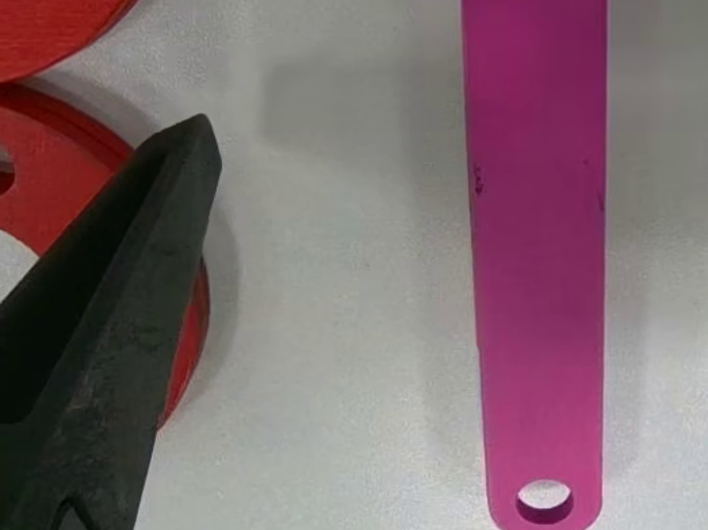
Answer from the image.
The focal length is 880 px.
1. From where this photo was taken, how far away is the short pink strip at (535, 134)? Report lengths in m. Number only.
0.124
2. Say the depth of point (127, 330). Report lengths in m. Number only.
0.094
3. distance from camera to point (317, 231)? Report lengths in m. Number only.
0.145
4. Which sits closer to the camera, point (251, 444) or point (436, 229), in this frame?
point (436, 229)
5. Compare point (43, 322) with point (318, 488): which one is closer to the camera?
point (43, 322)
